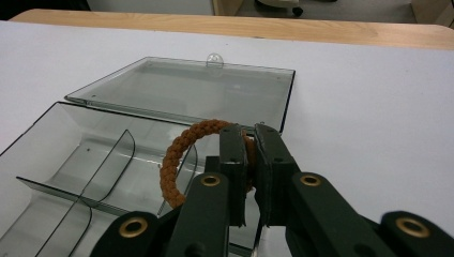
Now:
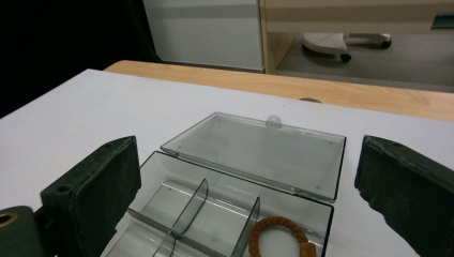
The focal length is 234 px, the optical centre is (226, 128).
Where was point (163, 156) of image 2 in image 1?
[68, 108]
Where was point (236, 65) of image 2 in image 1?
hidden
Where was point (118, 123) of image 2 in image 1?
[21, 81]
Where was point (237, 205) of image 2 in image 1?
hidden
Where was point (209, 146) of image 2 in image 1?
[138, 95]
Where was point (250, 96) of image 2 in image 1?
[188, 37]
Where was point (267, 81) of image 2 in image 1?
[209, 23]
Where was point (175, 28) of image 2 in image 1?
out of view
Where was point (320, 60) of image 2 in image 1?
[273, 14]
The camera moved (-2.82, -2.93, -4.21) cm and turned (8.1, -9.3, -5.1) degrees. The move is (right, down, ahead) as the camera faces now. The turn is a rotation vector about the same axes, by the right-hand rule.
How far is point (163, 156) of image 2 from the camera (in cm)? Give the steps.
In image 1: (68, 108)
Lens distortion: small
With the camera's turn undone = (68, 108) rotated by (-8.1, 9.3, 5.1) degrees = (120, 130)
Disparity in x = 120 − 163 = -43 px
Pixels from centre = 120 − 226 = -106 px
Depth = (focal length × move right − pixels from centre × move ahead) / disparity = (234 × (-2.82) − (-106) × (-4.21)) / (-43) = (-659.88 − 446.26) / (-43) = -1106.14 / (-43) = 25.7 cm
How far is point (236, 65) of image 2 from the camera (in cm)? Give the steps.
In image 1: hidden, so can't triangulate
Depth by eye ≈ 161.2 cm
